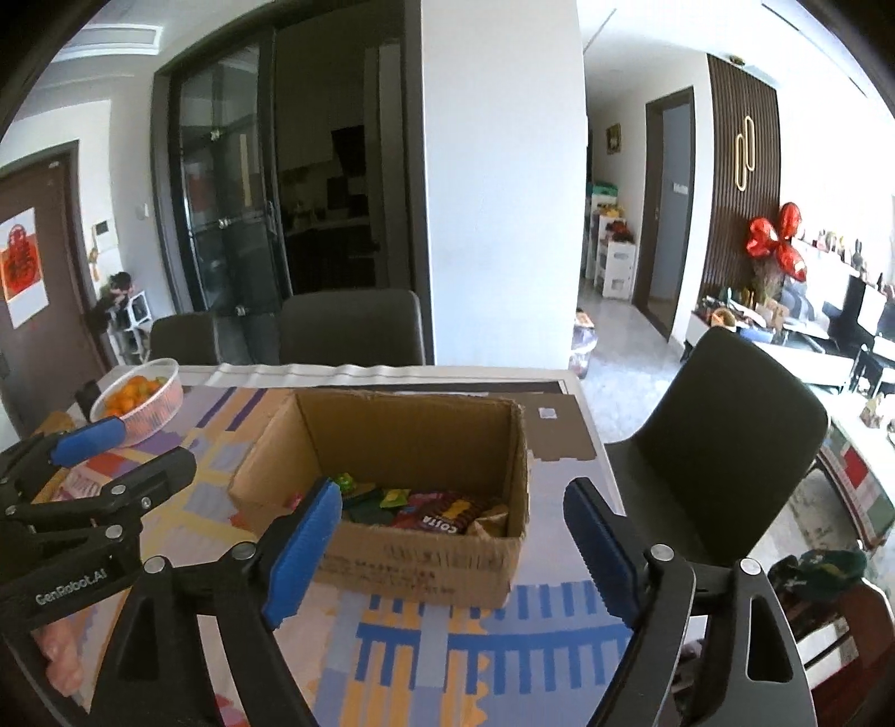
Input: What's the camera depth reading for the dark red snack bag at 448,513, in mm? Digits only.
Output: 339
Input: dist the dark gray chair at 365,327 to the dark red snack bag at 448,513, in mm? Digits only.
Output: 538
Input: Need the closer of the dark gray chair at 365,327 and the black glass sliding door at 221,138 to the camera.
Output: dark gray chair
